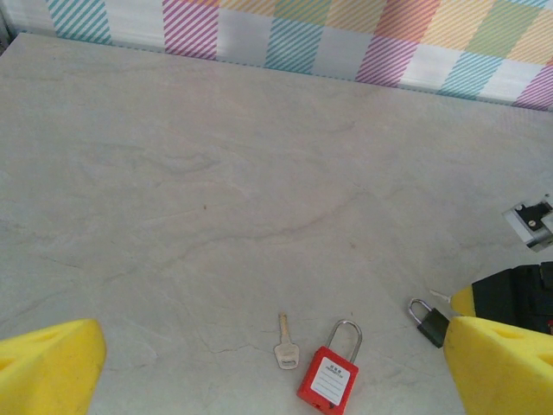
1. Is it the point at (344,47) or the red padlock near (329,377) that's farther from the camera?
The point at (344,47)
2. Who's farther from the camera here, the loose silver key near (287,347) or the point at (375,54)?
The point at (375,54)
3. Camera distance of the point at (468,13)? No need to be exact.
56 centimeters
